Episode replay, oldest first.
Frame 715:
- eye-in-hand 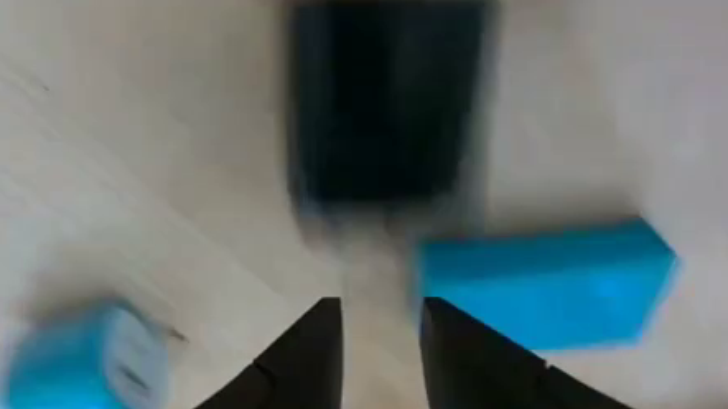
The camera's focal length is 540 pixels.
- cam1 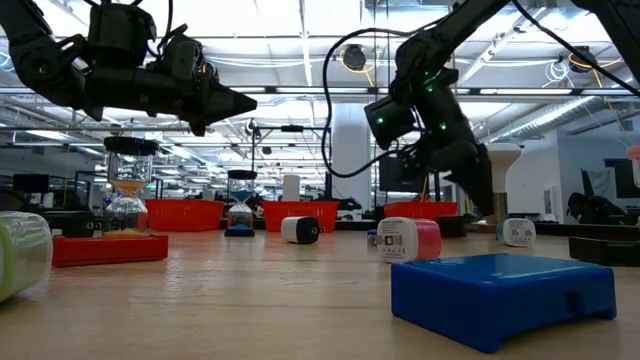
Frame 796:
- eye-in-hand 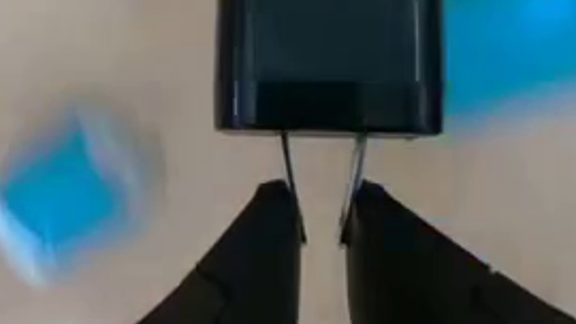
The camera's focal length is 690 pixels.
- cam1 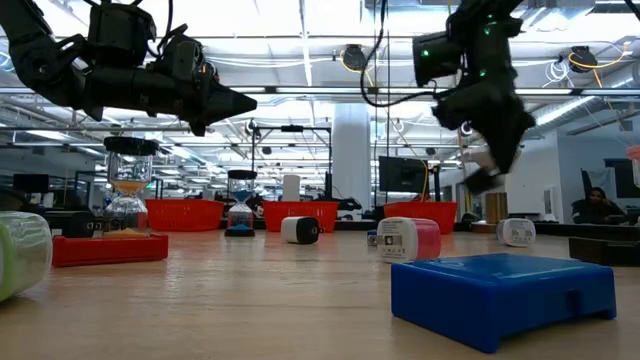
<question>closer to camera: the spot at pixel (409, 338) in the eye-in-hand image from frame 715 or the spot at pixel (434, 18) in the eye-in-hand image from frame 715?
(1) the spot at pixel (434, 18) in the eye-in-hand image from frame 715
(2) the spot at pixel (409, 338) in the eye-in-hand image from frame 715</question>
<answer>1</answer>
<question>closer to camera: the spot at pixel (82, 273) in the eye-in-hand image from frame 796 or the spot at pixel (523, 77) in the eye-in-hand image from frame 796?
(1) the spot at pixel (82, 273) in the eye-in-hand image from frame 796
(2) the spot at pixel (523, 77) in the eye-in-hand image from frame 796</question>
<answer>2</answer>
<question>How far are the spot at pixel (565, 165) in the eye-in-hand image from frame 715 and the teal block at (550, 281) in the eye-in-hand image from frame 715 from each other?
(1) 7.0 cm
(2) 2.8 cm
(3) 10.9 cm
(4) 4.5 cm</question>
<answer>2</answer>
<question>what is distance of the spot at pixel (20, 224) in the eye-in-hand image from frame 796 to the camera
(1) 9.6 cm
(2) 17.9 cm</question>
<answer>2</answer>
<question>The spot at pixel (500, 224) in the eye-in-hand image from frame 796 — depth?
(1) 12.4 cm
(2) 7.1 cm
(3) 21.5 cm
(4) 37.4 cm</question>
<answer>3</answer>
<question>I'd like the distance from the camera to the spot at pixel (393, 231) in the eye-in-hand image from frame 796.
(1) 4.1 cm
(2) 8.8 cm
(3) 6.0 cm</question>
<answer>2</answer>
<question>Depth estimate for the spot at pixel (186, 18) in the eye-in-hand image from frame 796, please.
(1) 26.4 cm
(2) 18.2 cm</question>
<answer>2</answer>
